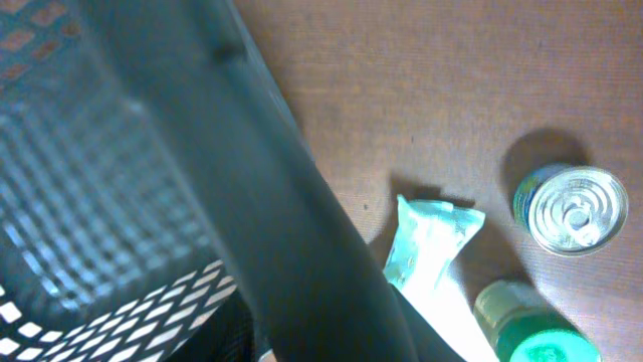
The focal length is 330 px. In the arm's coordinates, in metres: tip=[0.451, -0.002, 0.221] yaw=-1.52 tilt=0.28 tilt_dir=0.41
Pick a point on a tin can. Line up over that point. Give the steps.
Tin can: pixel (570, 199)
Where the gripper would land: (344, 177)
Gap right in the picture ≈ 0.189 m
Gap up in the picture ≈ -0.010 m
Picture right, in the arm's axes = (cos(yaw), sin(yaw)) = (cos(-1.52), sin(-1.52)) = (0.051, -0.999)
Picture up, in the arm's axes = (-sin(yaw), cos(yaw)) = (0.999, 0.051)
Move = gap right * picture right + gap up * picture up = 0.189 * (0.051, -0.999) + (-0.010) * (0.999, 0.051) = (0.000, -0.189) m
New position = tip + move = (0.451, -0.002) + (0.000, -0.189) = (0.451, -0.191) m
Distance to move = sqrt(0.000^2 + (-0.189)^2) = 0.189 m
Already lined up (within 0.02 m)? 0.189 >= 0.02, so no
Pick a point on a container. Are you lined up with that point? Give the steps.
Container: pixel (529, 333)
Where the gripper would land: (344, 177)
Gap right in the picture ≈ 0.145 m
Gap up in the picture ≈ -0.105 m
Picture right, in the arm's axes = (cos(yaw), sin(yaw)) = (cos(-1.52), sin(-1.52)) = (0.051, -0.999)
Picture up, in the arm's axes = (-sin(yaw), cos(yaw)) = (0.999, 0.051)
Move = gap right * picture right + gap up * picture up = 0.145 * (0.051, -0.999) + (-0.105) * (0.999, 0.051) = (-0.098, -0.150) m
New position = tip + move = (0.451, -0.002) + (-0.098, -0.150) = (0.353, -0.152) m
Distance to move = sqrt((-0.098)^2 + (-0.150)^2) = 0.179 m
Lined up (within 0.02 m)? 0.179 >= 0.02, so no
